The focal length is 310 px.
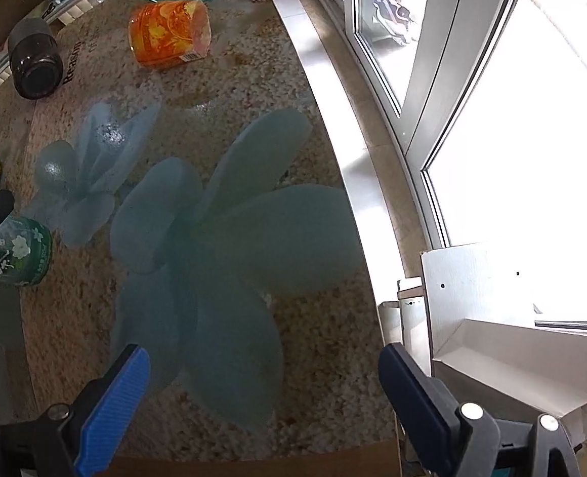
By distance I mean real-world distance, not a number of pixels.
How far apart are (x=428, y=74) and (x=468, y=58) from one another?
0.168 m

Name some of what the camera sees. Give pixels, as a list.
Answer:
- white box (531, 358)

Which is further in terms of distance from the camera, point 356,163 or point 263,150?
point 356,163

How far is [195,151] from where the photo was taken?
0.709 feet

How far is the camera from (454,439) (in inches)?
2.32

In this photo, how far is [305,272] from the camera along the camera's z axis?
0.188m

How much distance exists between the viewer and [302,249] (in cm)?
19.1

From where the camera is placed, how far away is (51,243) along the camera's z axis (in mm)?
222

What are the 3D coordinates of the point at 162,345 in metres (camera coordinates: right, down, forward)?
(-0.089, 0.073, 0.190)

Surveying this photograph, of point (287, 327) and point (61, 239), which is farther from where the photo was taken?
point (61, 239)

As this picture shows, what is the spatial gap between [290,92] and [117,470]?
336mm

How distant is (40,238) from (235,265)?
0.182 metres

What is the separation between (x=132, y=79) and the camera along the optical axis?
0.246 meters

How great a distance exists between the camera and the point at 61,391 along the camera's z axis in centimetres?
19.4

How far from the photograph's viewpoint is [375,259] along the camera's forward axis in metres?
0.902

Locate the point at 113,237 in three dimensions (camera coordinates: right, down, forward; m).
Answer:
(-0.139, -0.003, 0.213)

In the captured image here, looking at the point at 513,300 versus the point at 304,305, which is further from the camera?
the point at 513,300

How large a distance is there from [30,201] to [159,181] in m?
0.177
